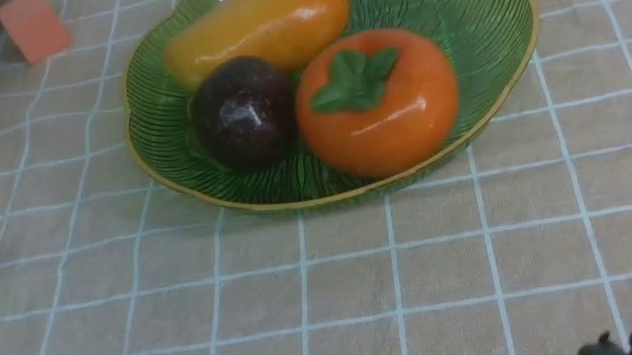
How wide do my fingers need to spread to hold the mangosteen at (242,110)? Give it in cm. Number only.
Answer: 5.6
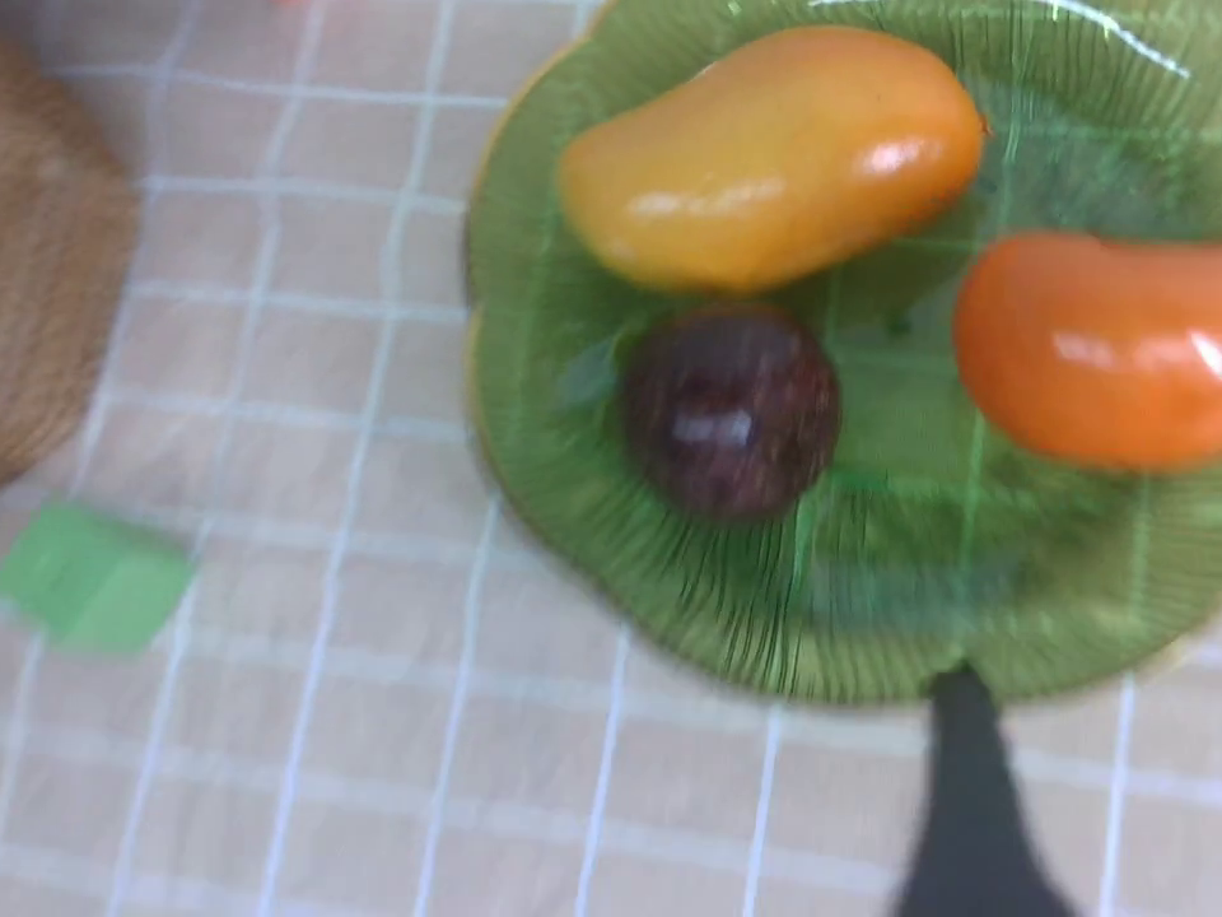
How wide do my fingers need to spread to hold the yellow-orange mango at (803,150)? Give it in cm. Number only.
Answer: 6.5
